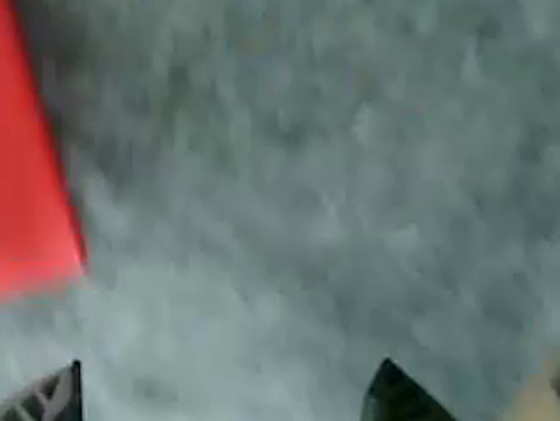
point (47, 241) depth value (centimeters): 14
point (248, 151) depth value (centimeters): 15
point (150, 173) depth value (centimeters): 15
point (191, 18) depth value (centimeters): 14
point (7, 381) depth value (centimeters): 16
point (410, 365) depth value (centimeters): 17
